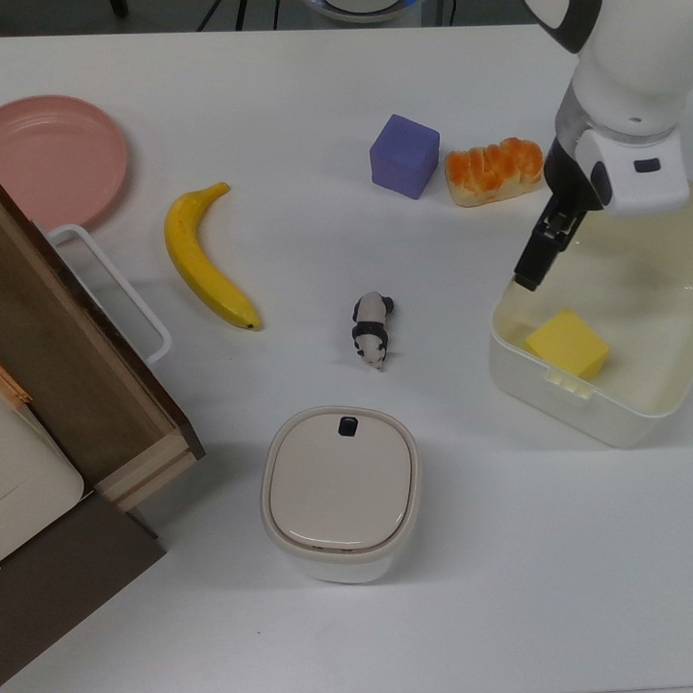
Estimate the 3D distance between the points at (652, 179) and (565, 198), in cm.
9.5
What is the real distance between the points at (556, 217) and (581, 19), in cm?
18.2
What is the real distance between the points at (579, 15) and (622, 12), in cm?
4.0
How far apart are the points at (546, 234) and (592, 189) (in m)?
0.05
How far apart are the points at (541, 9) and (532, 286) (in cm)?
27.0
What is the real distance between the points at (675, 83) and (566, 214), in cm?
17.0
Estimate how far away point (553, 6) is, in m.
0.61
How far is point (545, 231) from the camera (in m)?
0.72
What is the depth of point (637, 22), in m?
0.56
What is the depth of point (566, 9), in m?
0.60
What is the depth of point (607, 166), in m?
0.64
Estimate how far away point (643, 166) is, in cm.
64.3
